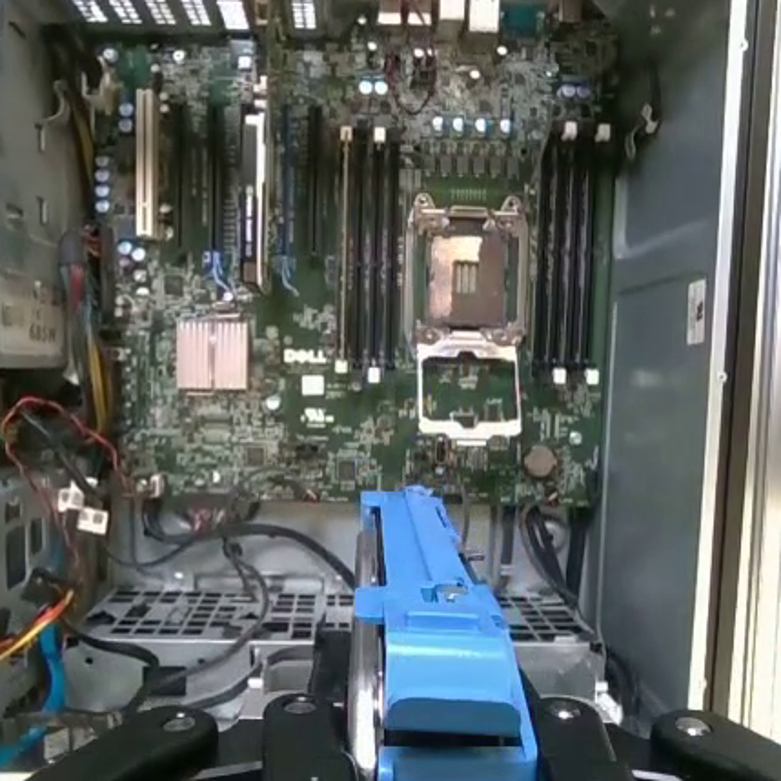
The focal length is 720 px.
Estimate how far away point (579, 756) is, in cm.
9.1
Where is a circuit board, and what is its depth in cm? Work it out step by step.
Pixel: (357, 273)
Opposite edges: (112, 256), (607, 263)
Apparent size = √((607 − 112)² + (263 − 256)²) = 495 px
Physical size ≈ 31.1 cm
Distance = focal length × physical size / apparent size = 720 × 31.1 / 495 = 45.2 cm
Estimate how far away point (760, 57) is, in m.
0.299
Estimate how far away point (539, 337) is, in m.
0.454
